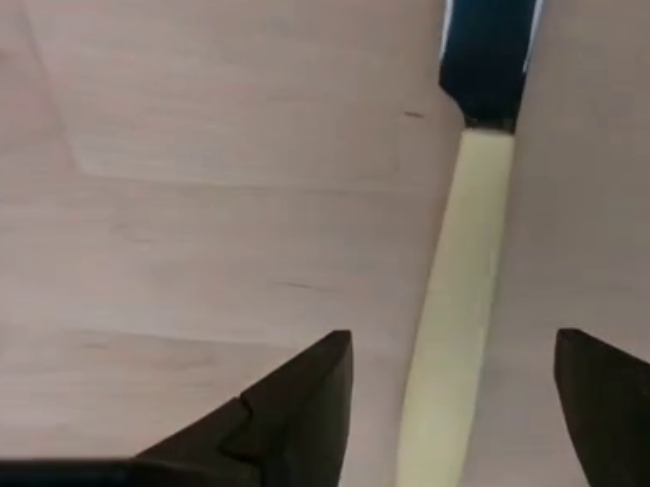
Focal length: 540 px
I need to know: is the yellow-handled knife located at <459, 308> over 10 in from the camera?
No

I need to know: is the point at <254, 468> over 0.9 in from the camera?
Yes

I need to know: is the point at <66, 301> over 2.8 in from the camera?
Yes

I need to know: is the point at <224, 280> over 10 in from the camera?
No

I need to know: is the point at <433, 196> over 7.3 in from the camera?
No

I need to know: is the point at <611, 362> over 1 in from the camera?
Yes

